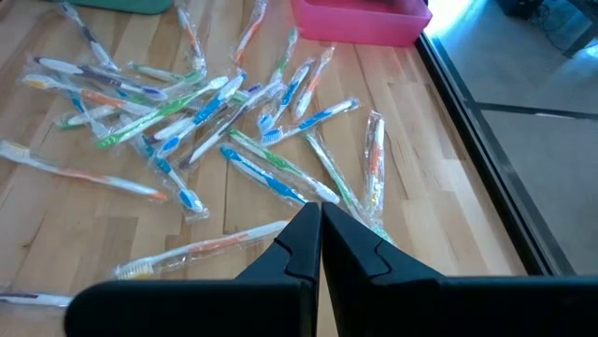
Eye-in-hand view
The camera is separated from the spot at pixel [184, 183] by 34.6 cm.
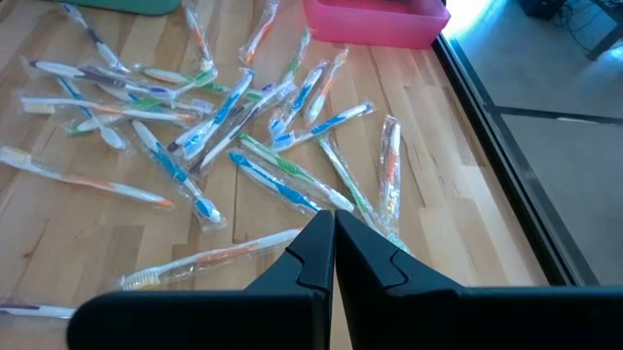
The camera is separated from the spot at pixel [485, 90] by 207.8 cm.
